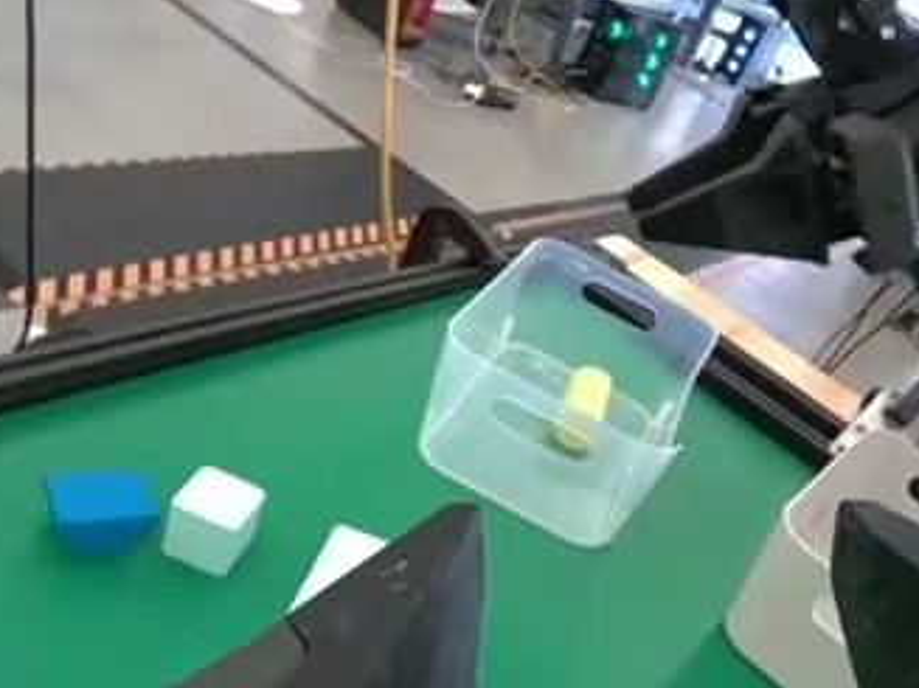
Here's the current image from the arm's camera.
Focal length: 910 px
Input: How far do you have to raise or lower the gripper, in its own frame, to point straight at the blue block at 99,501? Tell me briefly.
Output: Shift 11.5 centimeters down.
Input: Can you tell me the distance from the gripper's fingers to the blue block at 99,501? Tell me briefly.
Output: Close to 34.1 centimeters.
